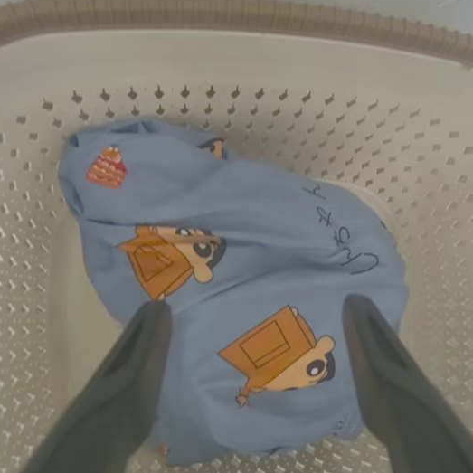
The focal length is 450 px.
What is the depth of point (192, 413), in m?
0.197
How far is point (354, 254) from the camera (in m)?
0.195
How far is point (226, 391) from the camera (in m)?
0.191
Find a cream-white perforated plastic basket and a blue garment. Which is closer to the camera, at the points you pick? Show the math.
Cream-white perforated plastic basket: at (384, 105), depth: about 22.4 cm
Blue garment: at (240, 241), depth: about 18.9 cm
Compare the depths: 18.9 < 22.4
Closer: blue garment
